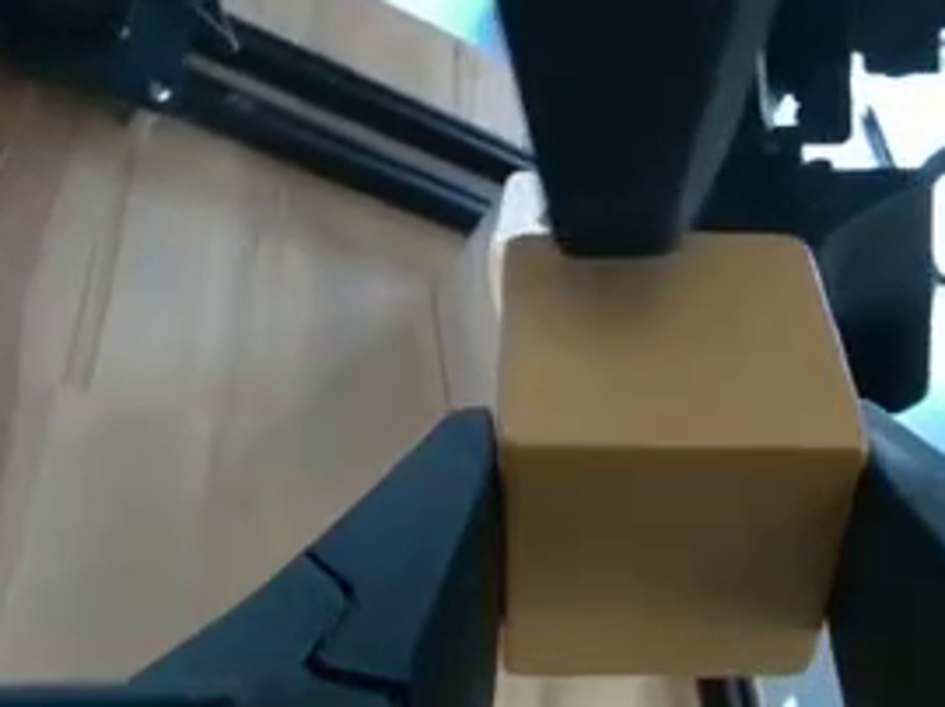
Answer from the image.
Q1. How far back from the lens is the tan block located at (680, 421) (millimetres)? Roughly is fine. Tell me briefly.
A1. The estimated depth of the tan block located at (680, 421) from the camera is 92 mm.

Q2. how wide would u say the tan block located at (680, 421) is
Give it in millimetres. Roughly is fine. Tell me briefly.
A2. Edge to edge, the tan block located at (680, 421) spans 29 mm.

